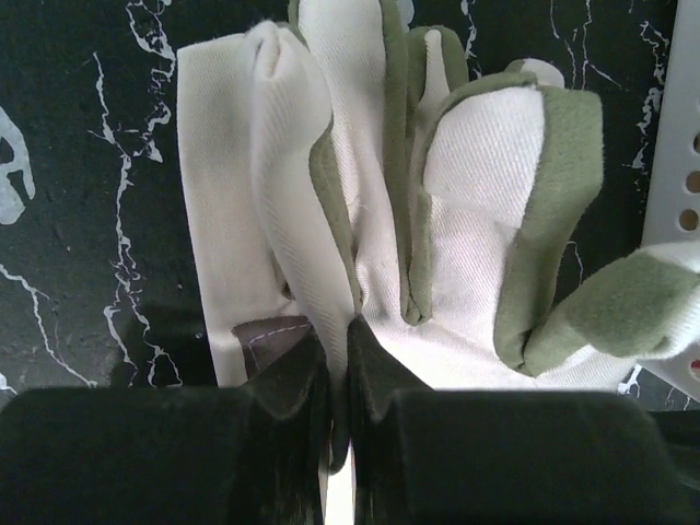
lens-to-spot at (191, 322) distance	0.154m.
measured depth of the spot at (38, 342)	0.142m.
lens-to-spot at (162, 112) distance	0.132m.
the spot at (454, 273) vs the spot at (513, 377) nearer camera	The spot at (454, 273).
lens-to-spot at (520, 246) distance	0.120m.
